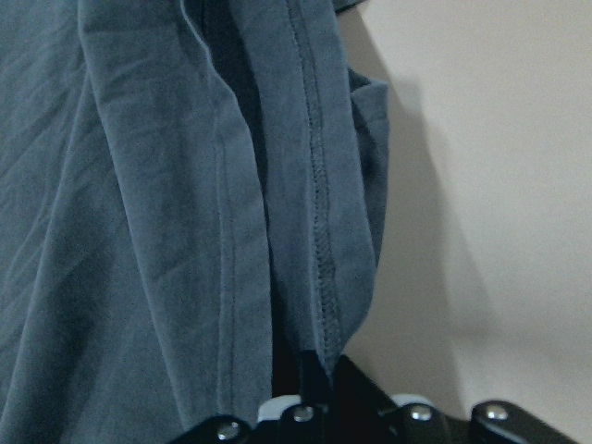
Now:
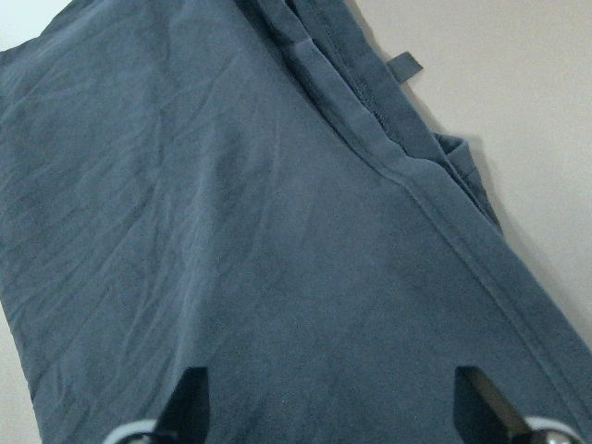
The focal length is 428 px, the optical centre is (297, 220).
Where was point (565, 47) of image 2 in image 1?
out of view
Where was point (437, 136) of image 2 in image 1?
moved
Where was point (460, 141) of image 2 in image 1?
moved
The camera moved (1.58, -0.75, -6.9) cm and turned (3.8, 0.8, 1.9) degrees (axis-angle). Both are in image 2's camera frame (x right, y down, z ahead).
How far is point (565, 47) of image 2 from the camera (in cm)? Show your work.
Match in image 1: out of view, so can't triangulate
Depth by eye ≈ 22.7 cm
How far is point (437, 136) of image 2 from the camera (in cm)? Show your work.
Match in image 1: it moved, so can't triangulate
Depth by eye ≈ 23.5 cm
